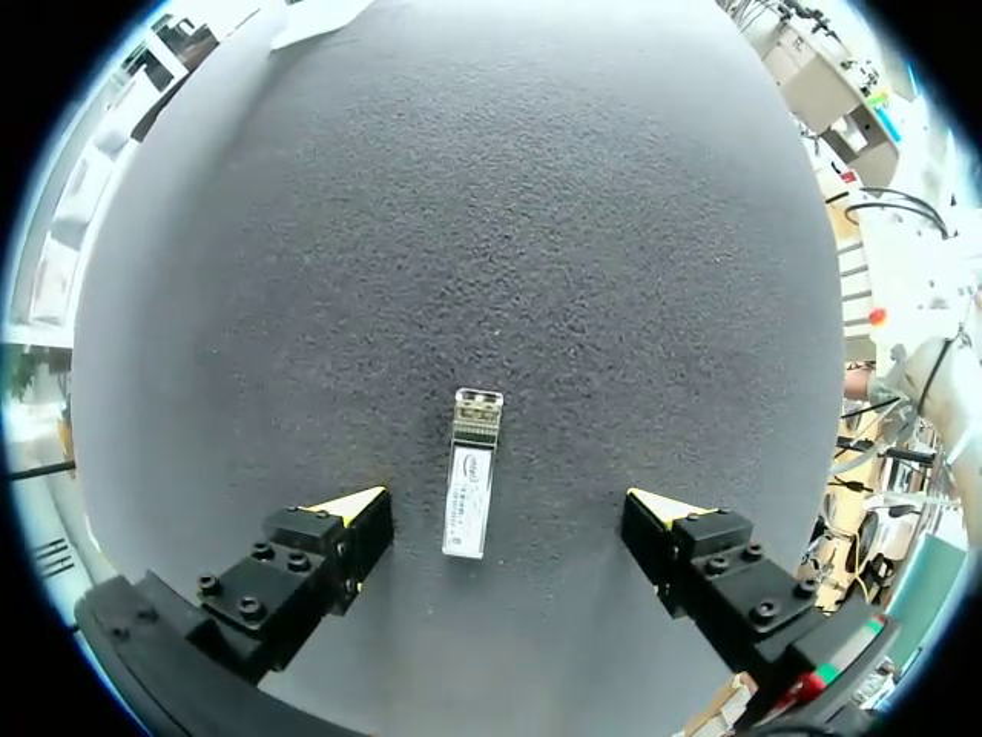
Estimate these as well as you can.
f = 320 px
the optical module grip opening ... 13 mm
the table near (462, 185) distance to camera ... 104 mm
